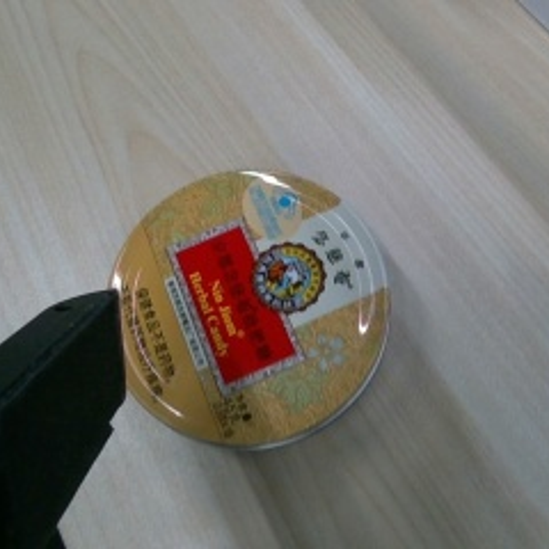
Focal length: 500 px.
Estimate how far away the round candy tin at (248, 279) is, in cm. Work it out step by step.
Real size ≈ 7.0 cm
Edge pixels: (234, 171), (272, 445)
Size in pixels = √((272 - 234)² + (445 - 171)²) = 277 px
Distance = focal length × real size / size in pixels = 500 × 7.0 / 277 = 12.6 cm
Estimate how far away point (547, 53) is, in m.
0.167
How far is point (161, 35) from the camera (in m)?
0.179
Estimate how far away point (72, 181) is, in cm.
16.1
